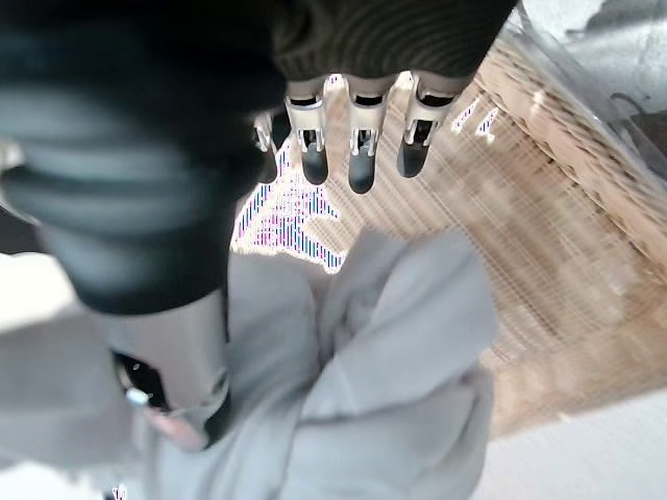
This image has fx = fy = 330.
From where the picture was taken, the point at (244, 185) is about 6.6 centimetres away.
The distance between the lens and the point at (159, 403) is 9.3 centimetres.
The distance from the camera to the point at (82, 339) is 13.1 centimetres.
